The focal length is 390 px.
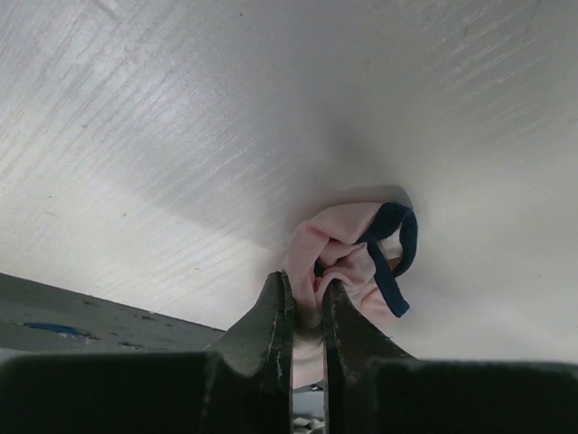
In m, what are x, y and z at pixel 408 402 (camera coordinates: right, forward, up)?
(0.009, 0.027, -0.014)

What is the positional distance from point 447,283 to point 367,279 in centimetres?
7.0

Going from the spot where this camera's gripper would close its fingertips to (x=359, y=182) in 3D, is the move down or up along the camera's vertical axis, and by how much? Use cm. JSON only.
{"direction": "up", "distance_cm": 3.1}

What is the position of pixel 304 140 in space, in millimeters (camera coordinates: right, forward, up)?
(5, 109, 22)

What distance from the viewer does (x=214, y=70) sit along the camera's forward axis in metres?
0.090

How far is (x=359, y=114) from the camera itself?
0.330ft

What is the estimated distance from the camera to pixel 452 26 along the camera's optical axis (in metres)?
0.080

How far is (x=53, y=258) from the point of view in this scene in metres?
0.167

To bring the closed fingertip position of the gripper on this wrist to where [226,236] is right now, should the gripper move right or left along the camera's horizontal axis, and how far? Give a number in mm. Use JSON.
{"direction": "left", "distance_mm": 33}

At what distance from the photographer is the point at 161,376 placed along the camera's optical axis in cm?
3.0

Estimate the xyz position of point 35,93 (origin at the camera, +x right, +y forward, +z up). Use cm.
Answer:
(-6.2, 9.7, 3.0)

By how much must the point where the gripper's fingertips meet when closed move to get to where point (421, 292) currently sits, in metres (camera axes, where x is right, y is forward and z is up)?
(0.063, 0.054, -0.021)

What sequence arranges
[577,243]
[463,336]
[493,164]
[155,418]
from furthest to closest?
[463,336] > [577,243] > [493,164] > [155,418]

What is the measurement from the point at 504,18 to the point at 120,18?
8.0cm

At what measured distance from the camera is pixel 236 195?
13.1 centimetres

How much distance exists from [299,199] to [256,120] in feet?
0.121

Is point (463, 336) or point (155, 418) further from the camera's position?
point (463, 336)

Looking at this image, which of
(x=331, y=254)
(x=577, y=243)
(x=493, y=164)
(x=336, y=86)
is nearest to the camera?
(x=336, y=86)

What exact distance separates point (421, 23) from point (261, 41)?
0.113ft

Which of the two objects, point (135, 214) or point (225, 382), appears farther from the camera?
point (135, 214)

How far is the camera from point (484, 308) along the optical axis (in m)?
0.225

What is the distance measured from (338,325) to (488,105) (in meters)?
0.069

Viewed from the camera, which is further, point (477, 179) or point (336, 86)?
point (477, 179)

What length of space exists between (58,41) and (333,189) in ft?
0.270

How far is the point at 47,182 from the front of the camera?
0.408ft

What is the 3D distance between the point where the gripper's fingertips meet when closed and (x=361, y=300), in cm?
2.8

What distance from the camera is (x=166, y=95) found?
0.097 metres
